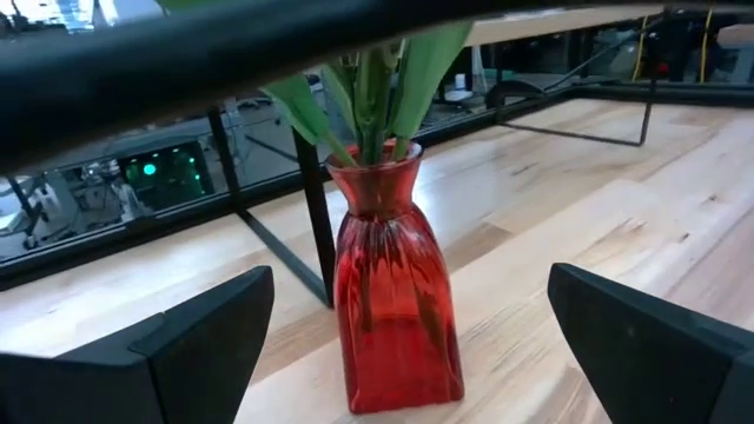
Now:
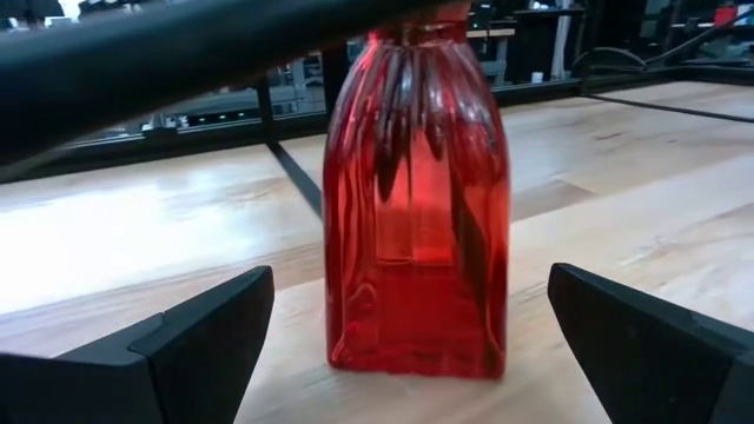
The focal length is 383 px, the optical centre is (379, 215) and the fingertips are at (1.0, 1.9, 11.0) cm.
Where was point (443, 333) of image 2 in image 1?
[422, 377]
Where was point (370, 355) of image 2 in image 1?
[377, 399]
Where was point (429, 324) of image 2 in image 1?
[412, 373]
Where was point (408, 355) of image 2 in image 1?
[401, 394]
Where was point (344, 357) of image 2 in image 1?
[360, 405]
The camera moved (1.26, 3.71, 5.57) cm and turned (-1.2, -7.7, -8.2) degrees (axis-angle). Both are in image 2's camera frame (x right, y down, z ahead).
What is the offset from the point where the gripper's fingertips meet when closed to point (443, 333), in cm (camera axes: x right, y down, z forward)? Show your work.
Same point in image 1: (422, 377)
Lens distortion: small
Without the rotation = (422, 377) rotated by (1.2, 7.7, 8.2) degrees = (451, 379)
Disparity in y = 379 - 333 = 46 px
Pixels from centre = 379 - 215 = 164 px
Depth = (focal length × move down - pixels from centre × move ahead) / disparity = (383 × 3.71 - 164 × 5.57) / 46 = (1420.93 - 913.48) / 46 = 507.45 / 46 = 11.0 cm
Right of the camera = (x - centre x) × depth / focal length = (443 - 379) × 11.0 / 383 = 1.8 cm
Down from the camera = (y - centre y) × depth / focal length = (333 - 215) × 11.0 / 383 = 3.4 cm
From the fingertips = (right, down, depth) - fingertips = (1.8, 3.4, 11.0) - (1.0, 1.9, 11.0) = (0.8, 1.5, 0.0) cm
Between the fingers? maybe
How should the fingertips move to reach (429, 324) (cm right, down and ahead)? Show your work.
Same point in image 1: (412, 373)
Lens distortion: small
Without the rotation = (412, 373) rotated by (1.2, 7.7, 8.2) degrees = (441, 373)
Disparity in y = 373 - 324 = 49 px
Pixels from centre = 373 - 215 = 158 px
Depth = (focal length × move down - pixels from centre × move ahead) / disparity = (383 × 3.71 - 158 × 5.57) / 49 = (1420.93 - 880.06) / 49 = 540.87 / 49 = 11.0 cm
Right of the camera = (x - centre x) × depth / focal length = (429 - 379) × 11.0 / 383 = 1.4 cm
Down from the camera = (y - centre y) × depth / focal length = (324 - 215) × 11.0 / 383 = 3.1 cm
From the fingertips = (right, down, depth) - fingertips = (1.4, 3.1, 11.0) - (1.0, 1.9, 11.0) = (0.4, 1.2, 0.0) cm
Between the fingers? maybe
